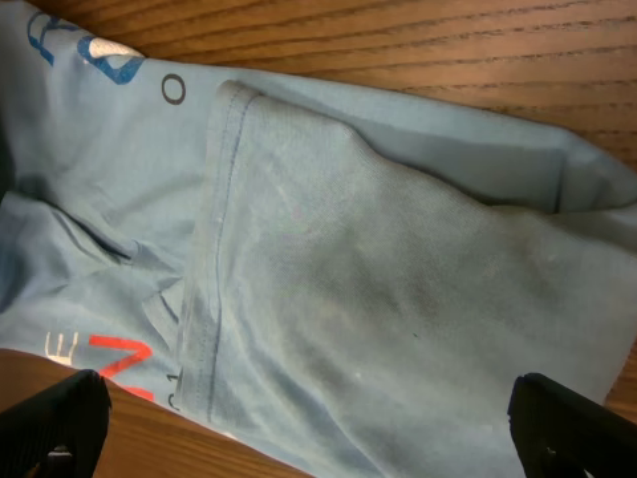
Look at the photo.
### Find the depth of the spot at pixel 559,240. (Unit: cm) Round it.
15cm

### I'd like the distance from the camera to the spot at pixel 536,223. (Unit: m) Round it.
0.15m

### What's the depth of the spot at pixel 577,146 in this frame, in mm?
154mm

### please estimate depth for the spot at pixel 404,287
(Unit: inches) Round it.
7in

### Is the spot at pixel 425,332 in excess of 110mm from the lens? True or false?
True

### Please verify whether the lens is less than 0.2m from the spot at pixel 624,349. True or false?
True

